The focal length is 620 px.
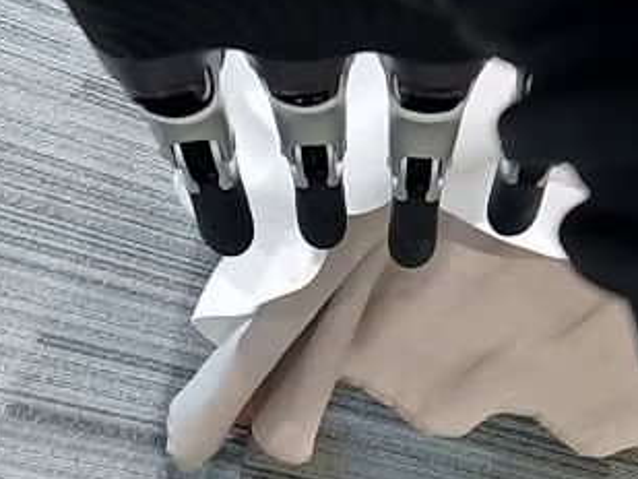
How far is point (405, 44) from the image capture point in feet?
0.306

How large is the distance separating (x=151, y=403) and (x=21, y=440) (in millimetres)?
112

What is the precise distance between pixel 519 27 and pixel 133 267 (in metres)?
0.582

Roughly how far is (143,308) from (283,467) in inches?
8.00

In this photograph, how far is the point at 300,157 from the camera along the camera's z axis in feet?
0.568

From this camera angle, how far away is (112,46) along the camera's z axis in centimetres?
10.1

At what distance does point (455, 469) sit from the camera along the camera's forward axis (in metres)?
0.616

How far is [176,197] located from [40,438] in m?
0.265

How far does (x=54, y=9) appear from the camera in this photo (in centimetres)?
69.5

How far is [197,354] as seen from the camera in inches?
23.61

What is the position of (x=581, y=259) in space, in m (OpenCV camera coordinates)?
(0.028, 0.002, 0.067)

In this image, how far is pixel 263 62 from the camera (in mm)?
143

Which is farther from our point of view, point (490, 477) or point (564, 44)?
point (490, 477)

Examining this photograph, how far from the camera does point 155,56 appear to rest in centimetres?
10.1

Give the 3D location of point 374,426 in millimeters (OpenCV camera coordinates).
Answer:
(57, 190, 613)

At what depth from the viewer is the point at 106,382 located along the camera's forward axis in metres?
0.563

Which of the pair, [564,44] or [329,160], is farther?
[329,160]

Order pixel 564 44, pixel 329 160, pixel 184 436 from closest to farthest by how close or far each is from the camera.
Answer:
pixel 564 44, pixel 329 160, pixel 184 436

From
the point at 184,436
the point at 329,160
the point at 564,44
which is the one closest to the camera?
the point at 564,44

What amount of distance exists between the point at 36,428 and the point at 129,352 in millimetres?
102

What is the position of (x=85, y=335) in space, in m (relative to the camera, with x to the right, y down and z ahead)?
(-0.214, 0.089, 0.572)

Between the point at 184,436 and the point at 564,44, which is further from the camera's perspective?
the point at 184,436

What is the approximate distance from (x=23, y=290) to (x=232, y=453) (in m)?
0.240
